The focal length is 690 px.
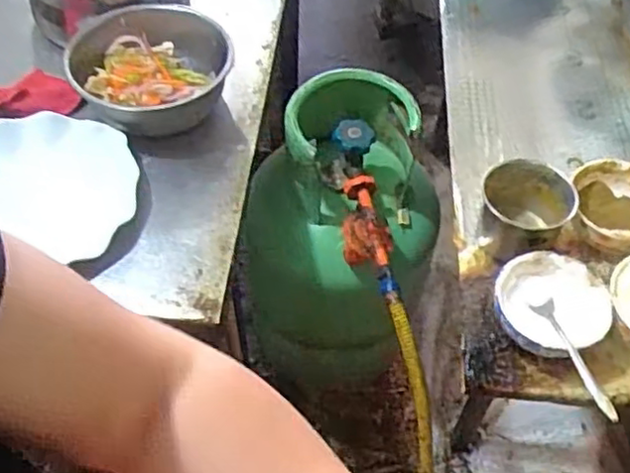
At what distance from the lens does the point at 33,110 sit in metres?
0.803

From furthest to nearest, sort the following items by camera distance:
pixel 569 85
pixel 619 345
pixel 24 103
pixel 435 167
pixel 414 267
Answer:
pixel 435 167
pixel 414 267
pixel 569 85
pixel 24 103
pixel 619 345

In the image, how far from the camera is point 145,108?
2.592 feet

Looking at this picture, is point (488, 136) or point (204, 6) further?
point (204, 6)

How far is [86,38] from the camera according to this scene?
883mm

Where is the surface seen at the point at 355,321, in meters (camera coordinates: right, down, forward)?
(0.066, 0.138, 1.119)

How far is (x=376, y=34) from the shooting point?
1868 mm

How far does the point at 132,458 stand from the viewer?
318 mm

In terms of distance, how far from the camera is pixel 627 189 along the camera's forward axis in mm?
778

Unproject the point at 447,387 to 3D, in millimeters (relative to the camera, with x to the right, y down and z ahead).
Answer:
(273, 310, 1416)

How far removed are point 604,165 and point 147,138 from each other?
20.86 inches

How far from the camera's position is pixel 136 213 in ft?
2.478

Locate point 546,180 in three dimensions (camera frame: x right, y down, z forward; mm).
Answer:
(251, -60, 748)

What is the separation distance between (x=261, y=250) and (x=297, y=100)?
0.228 m

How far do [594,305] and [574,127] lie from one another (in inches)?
12.66

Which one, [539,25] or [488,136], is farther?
[539,25]

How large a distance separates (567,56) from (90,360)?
0.860 metres

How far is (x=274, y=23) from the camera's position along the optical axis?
0.964 meters

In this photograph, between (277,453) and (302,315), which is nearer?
(277,453)

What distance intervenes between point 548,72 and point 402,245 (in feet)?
1.039

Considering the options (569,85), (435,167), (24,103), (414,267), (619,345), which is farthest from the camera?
(435,167)

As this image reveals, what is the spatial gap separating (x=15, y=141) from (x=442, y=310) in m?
0.954

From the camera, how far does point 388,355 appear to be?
3.866 feet
